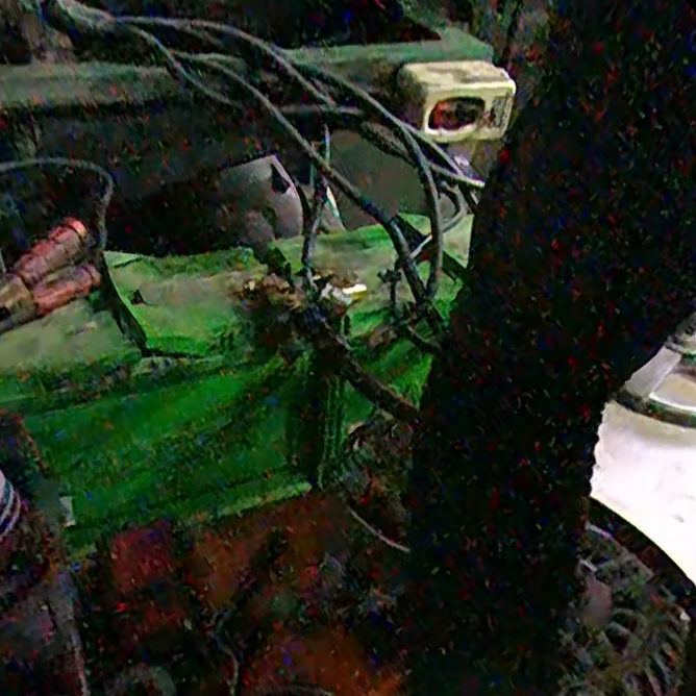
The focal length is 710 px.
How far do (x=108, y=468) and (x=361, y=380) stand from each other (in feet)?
0.703

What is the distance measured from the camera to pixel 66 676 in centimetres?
42.1

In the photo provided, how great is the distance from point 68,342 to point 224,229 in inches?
9.81

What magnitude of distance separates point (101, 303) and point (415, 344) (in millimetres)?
280

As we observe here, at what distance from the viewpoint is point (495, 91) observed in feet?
2.154

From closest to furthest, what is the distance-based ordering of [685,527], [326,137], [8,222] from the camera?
[8,222] < [326,137] < [685,527]

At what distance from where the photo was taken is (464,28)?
77.0cm

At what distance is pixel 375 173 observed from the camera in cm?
70.5

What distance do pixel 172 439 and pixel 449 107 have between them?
0.378 metres

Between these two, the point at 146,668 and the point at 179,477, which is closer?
the point at 146,668

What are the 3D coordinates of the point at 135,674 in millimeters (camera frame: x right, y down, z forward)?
(-132, 204, 445)

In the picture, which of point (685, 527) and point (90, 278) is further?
point (685, 527)

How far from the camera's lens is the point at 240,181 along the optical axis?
754mm

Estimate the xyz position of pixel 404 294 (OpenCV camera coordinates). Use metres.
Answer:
(0.049, -0.046, 0.619)

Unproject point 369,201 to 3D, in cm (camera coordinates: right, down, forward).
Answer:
(2.1, -14.7, 71.8)

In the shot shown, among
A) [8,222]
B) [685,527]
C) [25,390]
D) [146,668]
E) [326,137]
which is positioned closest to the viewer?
[146,668]

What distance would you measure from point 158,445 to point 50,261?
0.551ft

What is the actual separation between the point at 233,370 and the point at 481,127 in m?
0.335

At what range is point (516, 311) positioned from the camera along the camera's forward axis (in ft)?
2.007

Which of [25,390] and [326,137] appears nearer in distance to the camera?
[25,390]

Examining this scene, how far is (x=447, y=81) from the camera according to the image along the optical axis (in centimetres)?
64.5

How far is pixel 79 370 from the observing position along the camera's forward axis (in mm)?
533

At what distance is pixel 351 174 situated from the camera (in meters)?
0.684
